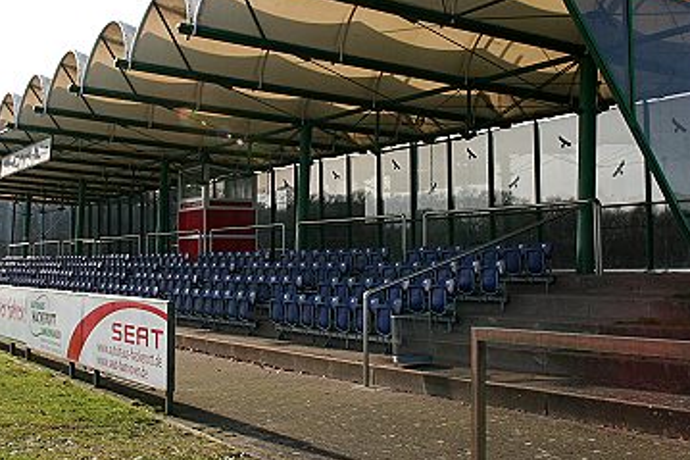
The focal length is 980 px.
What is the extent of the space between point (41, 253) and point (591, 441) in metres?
48.1

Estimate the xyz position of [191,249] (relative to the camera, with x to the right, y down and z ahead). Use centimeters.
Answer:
(-519, 64, 3286)

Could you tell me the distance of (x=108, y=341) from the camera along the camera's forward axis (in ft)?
42.4

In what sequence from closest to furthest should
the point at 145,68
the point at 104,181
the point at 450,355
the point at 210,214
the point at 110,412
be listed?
the point at 110,412
the point at 450,355
the point at 145,68
the point at 210,214
the point at 104,181

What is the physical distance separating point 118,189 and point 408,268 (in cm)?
3607

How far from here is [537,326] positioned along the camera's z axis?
43.3 ft

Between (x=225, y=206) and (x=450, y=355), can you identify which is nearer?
(x=450, y=355)

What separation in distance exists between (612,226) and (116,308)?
1086 cm

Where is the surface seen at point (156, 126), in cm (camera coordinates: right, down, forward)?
(-581, -320, 2981)

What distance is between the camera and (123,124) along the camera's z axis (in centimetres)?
2939

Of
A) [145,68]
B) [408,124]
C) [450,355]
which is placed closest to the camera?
[450,355]

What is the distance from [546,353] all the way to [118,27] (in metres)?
14.7

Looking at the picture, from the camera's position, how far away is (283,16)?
18.5 metres

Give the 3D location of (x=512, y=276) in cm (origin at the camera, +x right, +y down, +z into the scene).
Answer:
(261, 71, 1540)

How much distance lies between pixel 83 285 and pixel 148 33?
12456mm

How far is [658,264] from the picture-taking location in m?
18.7

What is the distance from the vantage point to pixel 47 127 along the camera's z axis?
31.8 m

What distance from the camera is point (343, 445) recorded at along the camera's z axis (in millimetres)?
9191

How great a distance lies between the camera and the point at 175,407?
11613 millimetres

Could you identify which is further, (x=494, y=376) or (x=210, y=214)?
(x=210, y=214)

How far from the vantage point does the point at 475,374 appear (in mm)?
6702

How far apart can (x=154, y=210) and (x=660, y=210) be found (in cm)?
3295

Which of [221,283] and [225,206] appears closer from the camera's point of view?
[221,283]
